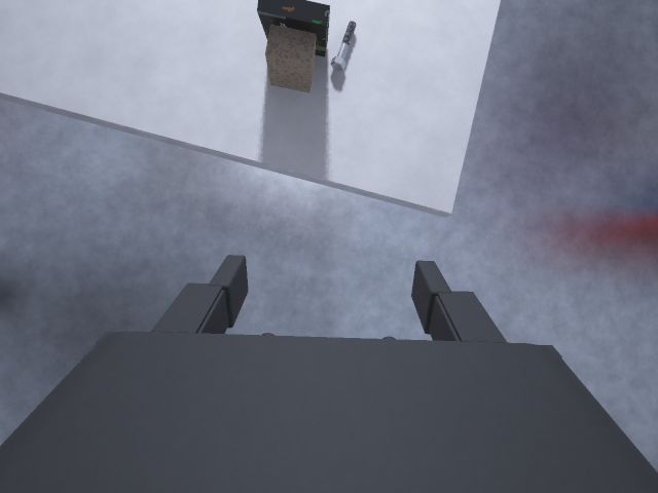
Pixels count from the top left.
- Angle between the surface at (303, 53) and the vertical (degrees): 90 degrees
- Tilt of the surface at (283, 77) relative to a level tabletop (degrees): 90 degrees
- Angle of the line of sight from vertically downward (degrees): 5 degrees
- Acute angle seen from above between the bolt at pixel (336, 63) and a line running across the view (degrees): 71 degrees
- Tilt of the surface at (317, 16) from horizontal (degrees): 14 degrees
